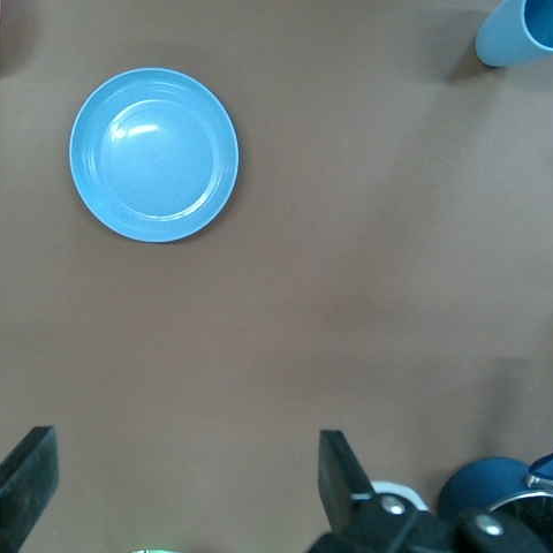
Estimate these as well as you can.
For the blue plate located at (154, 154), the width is 8 inches.
